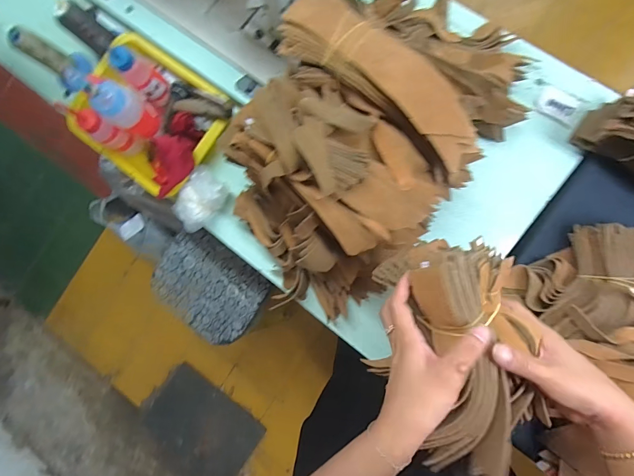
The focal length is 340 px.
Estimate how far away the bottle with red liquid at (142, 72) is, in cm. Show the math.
Opposite edges: (110, 48), (169, 100)
Real size ≈ 12.5 cm
Size in the image = sqrt((169 - 110)^2 + (100 - 48)^2) = 79 px
Depth = focal length * real size / size in the image = 340 * 12.5 / 79 = 53.8 cm
